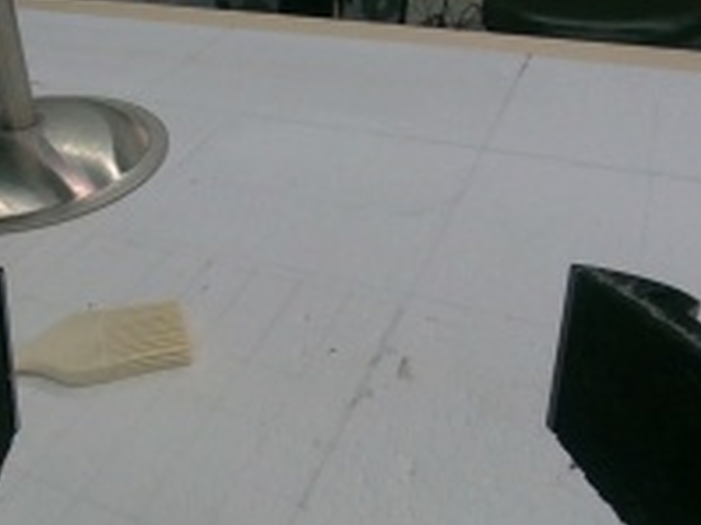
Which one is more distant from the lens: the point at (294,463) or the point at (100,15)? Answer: The point at (100,15) sits farther back.
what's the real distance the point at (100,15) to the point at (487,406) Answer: Roughly 463mm in a straight line.
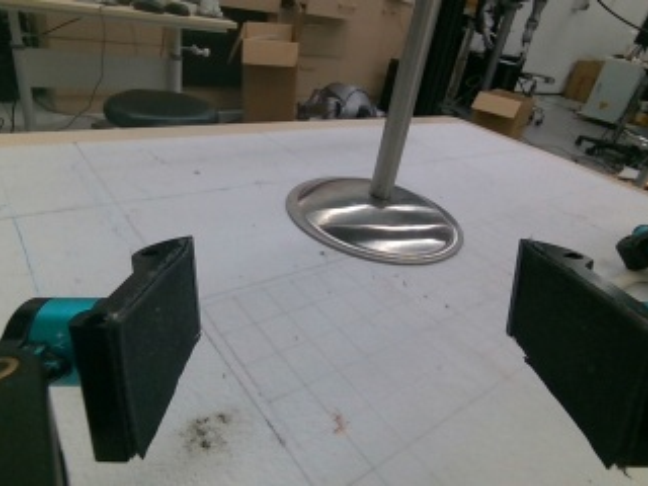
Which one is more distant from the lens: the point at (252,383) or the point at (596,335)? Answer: The point at (252,383) sits farther back.
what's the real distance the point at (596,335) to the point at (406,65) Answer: Roughly 276mm in a straight line.
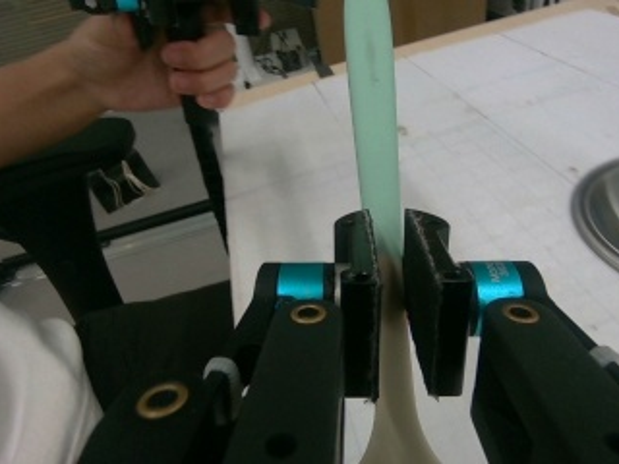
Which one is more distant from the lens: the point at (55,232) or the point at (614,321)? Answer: The point at (55,232) sits farther back.
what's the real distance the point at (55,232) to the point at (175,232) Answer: Roughly 1050mm in a straight line.
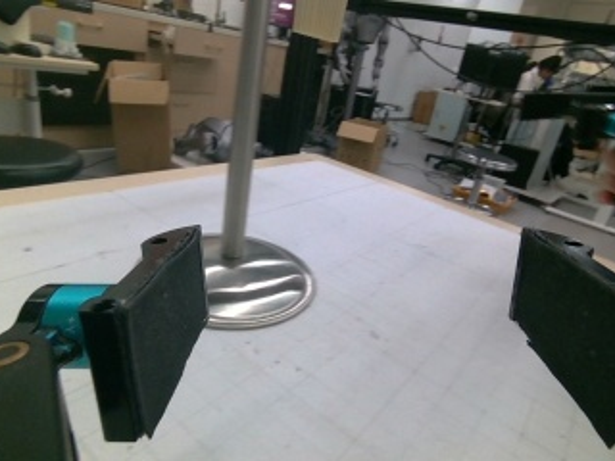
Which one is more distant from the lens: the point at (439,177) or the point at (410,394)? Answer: The point at (439,177) sits farther back.
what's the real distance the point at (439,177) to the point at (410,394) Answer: Roughly 3164mm in a straight line.
